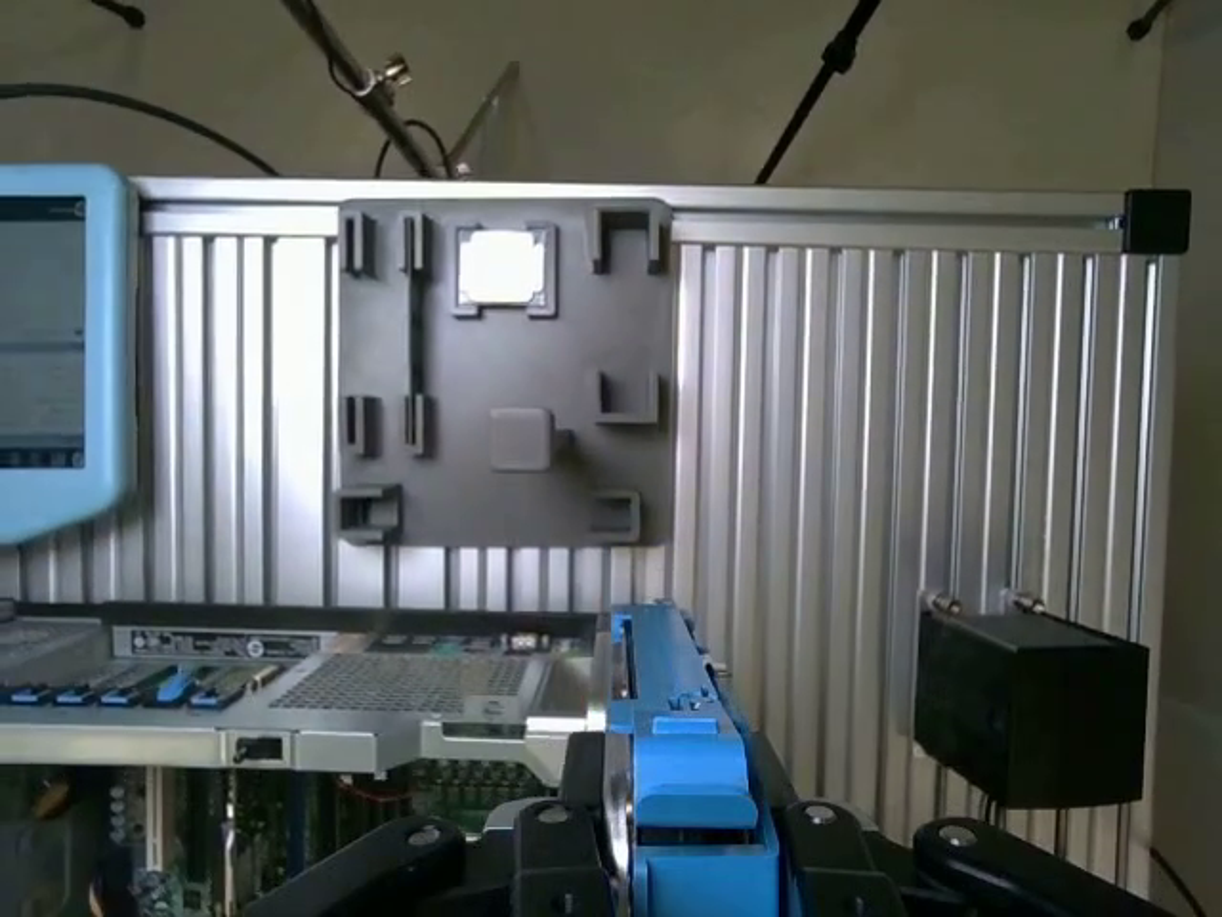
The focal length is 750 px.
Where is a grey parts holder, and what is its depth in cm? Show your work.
Location: (506, 325)
Endpoints: (505, 201), (505, 545)
Size in pixels = 545 - 201 = 344 px
Actual size: about 21.4 cm
Depth = focal length * actual size / size in pixels = 750 * 21.4 / 344 = 46.7 cm
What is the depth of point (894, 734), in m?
0.48
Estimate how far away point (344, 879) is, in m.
0.09
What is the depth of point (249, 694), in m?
0.36
